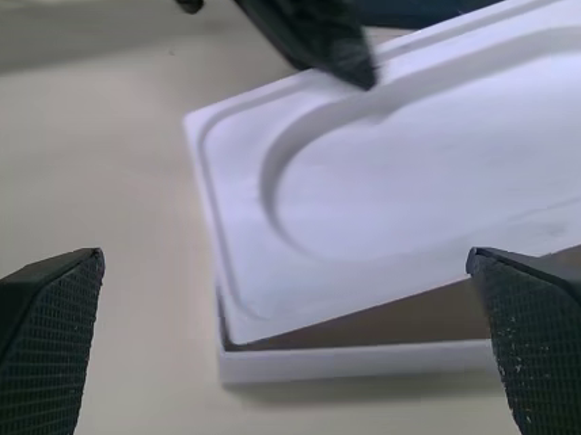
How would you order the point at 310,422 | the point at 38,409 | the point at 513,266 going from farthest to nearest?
the point at 310,422, the point at 513,266, the point at 38,409

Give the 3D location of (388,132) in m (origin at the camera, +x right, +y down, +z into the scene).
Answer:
(0.032, -0.028, 0.179)

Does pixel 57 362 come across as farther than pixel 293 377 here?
No

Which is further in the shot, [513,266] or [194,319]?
[194,319]

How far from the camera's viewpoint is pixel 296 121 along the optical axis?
0.582ft

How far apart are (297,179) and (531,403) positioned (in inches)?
4.15

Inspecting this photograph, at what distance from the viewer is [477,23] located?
18.0 cm

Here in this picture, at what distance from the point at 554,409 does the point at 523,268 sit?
0.072ft

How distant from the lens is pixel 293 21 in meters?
0.179

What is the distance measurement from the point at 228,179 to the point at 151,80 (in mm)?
120

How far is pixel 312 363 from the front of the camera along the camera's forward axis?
17.0 centimetres

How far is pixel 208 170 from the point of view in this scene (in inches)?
6.98

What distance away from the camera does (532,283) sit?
8.6cm

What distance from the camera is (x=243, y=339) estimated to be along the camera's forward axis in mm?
155

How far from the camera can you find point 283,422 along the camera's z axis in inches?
6.43

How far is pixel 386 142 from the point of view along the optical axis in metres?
0.177

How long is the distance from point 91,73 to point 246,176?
147 mm

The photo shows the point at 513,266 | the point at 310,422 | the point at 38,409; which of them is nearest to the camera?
the point at 38,409

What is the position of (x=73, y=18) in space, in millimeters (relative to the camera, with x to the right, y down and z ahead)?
(-126, -116, 303)

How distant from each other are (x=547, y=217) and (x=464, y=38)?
2.69 inches

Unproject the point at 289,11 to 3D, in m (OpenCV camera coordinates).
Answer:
(0.000, -0.068, 0.179)

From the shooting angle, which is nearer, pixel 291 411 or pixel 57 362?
pixel 57 362
